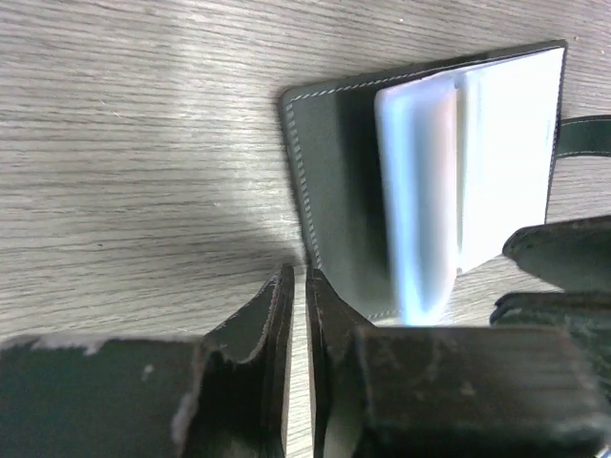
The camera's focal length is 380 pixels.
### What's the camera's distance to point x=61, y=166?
About 108 mm.

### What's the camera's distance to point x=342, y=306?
About 101 mm.

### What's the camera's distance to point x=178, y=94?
About 116 mm.

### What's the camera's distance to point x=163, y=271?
About 130 mm.

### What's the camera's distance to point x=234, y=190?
About 133 mm.

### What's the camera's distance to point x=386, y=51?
About 144 mm.

